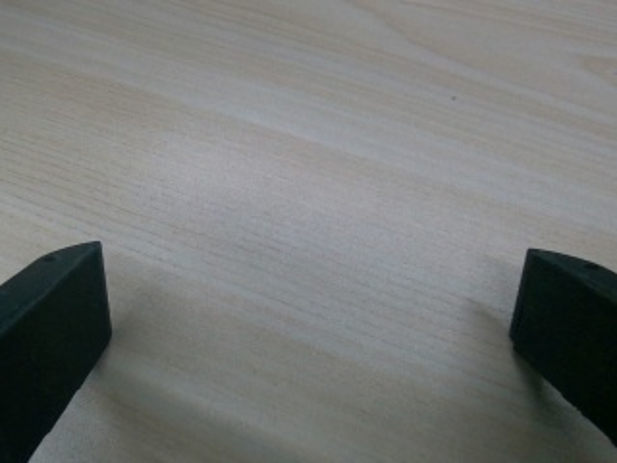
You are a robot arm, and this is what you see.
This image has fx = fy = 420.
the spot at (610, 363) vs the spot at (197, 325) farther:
The spot at (197, 325).
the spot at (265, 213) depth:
16.3cm.
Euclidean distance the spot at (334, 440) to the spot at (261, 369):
3.1cm.
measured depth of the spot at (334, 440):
12.7cm.
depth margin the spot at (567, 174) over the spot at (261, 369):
5.0cm.
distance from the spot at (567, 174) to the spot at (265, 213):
12.8cm.
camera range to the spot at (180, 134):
17.9cm.
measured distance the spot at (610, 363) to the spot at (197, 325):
11.0cm.
